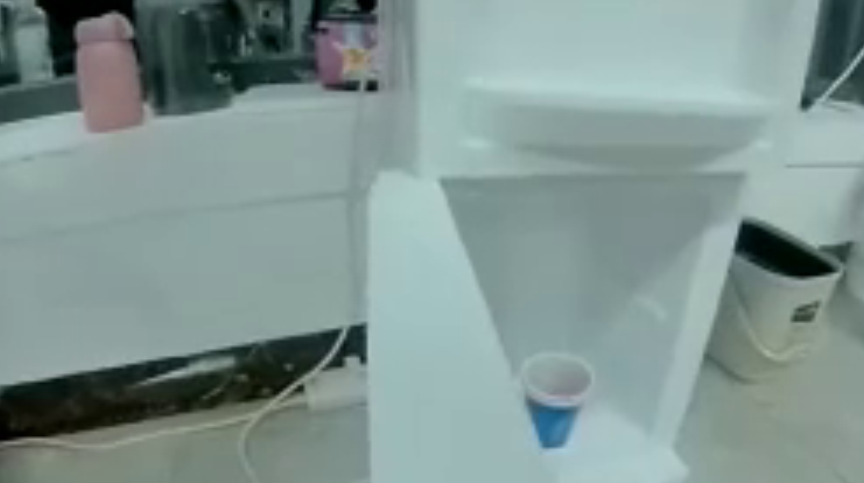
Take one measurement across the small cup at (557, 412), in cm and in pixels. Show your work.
Physical size ≈ 9.5 cm
Endpoints: (557, 355), (557, 446)
Size in pixels = 446 - 355 = 91 px
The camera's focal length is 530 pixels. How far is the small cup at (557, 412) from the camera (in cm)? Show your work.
Depth = focal length * physical size / size in pixels = 530 * 9.5 / 91 = 55.3 cm
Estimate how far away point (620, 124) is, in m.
0.319
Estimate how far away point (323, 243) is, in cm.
63.4
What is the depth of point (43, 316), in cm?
52.9
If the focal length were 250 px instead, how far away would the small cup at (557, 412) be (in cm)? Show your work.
Depth = focal length * physical size / size in pixels = 250 * 9.5 / 91 = 26.1 cm
